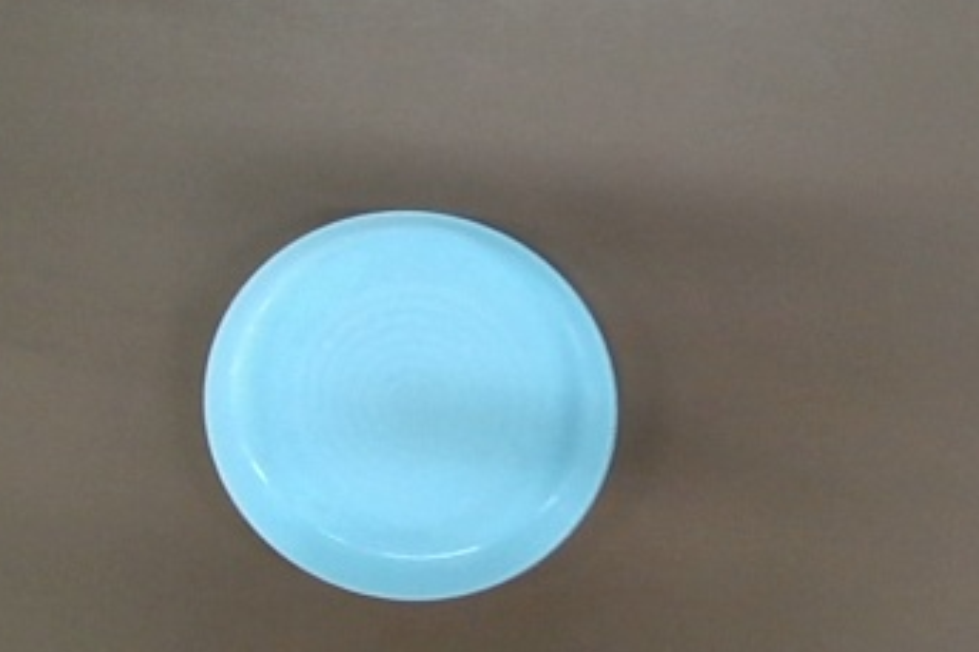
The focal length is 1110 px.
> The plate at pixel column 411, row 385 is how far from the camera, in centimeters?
50.5 cm
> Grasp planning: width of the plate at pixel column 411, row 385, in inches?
7.3 in
